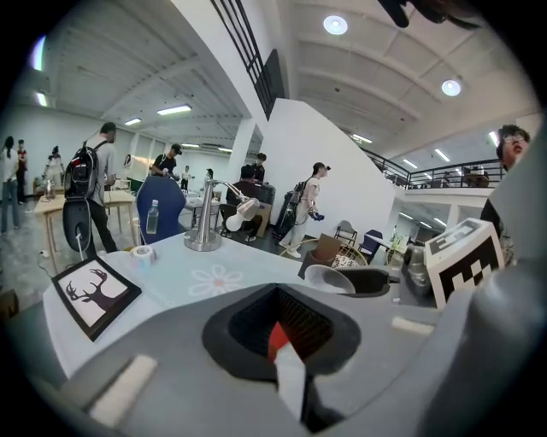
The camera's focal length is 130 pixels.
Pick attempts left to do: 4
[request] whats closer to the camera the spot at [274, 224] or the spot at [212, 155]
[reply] the spot at [274, 224]
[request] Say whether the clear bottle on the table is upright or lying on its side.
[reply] The clear bottle is standing upright.
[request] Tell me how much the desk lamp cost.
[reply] The photo can't show what the lamp cost.
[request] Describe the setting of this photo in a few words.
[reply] A large, bright indoor hall with people
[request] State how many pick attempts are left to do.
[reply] 4 pick attempts
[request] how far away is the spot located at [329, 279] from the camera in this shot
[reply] 0.2 meters
